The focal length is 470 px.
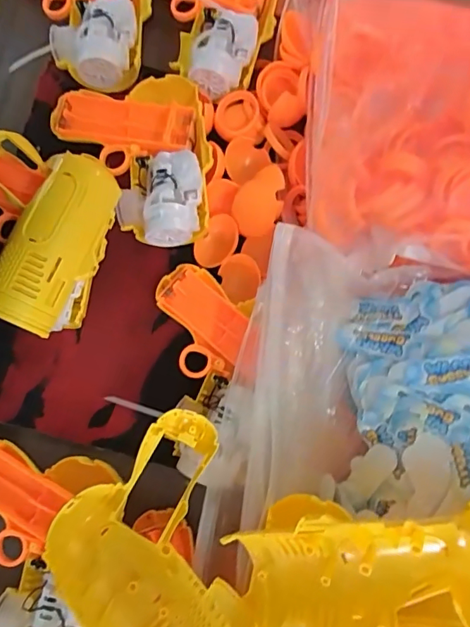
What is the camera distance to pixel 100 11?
15.03 inches

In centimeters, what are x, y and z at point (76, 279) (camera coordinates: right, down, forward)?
(-11.2, -2.4, 33.3)

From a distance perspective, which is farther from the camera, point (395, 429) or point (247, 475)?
point (247, 475)

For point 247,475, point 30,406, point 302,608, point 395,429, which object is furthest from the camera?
point 30,406

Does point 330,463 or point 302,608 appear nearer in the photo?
point 302,608

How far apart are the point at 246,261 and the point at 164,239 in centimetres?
6.5

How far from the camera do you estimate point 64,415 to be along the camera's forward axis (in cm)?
35.4

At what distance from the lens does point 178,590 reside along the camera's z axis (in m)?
0.278

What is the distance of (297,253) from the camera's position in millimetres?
306

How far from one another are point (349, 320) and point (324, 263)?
0.137 feet

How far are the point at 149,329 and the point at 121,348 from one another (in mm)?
27

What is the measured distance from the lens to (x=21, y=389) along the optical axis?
35.6 centimetres

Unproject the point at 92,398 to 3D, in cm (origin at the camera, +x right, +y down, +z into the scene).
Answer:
(-11.1, 6.6, 36.1)

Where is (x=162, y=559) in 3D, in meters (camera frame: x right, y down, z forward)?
(-0.043, 0.147, 0.276)

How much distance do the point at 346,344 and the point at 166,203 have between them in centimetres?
16.2

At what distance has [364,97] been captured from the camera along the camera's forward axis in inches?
13.76

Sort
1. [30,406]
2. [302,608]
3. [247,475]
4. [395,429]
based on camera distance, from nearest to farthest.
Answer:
[302,608] < [395,429] < [247,475] < [30,406]

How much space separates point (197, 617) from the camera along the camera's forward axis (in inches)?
10.90

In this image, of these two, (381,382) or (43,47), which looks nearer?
(381,382)

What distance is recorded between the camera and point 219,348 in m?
0.346

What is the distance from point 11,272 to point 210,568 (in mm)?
229

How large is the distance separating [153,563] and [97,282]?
0.660ft

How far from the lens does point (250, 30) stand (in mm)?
384
